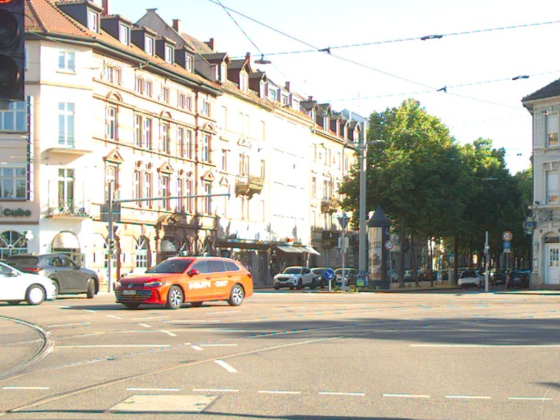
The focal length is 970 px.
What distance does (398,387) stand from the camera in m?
11.1

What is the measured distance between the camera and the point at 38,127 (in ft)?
194

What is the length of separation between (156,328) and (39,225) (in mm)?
40345

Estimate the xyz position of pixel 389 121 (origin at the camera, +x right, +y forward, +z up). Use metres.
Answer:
(7.71, 68.31, 5.96)

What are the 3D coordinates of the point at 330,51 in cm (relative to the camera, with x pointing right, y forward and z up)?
(104, 1971, 304)

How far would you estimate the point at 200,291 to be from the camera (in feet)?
95.1

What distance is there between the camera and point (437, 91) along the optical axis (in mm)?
23568

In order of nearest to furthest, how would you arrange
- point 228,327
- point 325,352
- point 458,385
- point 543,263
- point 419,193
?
point 458,385 < point 325,352 < point 228,327 < point 543,263 < point 419,193

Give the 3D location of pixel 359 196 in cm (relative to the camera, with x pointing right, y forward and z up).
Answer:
(564, 6910, 90)

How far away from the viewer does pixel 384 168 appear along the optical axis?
222 feet

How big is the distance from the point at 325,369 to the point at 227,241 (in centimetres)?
6437

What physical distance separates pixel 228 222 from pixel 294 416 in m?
70.1

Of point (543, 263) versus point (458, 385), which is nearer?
point (458, 385)

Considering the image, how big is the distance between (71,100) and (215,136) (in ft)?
62.8

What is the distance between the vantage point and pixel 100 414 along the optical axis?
8.95 metres

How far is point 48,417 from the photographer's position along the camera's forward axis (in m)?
8.89

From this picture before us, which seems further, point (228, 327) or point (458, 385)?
point (228, 327)

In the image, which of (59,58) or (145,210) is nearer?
(59,58)

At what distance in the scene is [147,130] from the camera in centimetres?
6793

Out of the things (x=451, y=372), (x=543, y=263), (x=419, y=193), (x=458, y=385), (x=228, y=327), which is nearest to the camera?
(x=458, y=385)

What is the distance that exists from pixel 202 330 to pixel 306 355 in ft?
17.2

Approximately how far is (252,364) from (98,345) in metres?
4.03

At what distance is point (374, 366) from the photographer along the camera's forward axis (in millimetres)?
13276
